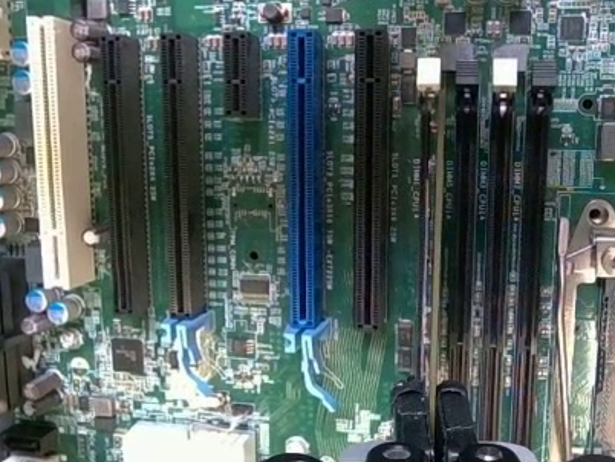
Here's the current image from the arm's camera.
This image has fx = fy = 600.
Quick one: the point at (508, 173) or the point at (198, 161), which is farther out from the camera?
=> point at (198, 161)
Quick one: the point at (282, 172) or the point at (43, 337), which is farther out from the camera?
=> point at (43, 337)
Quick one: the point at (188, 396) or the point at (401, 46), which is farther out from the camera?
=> point at (188, 396)
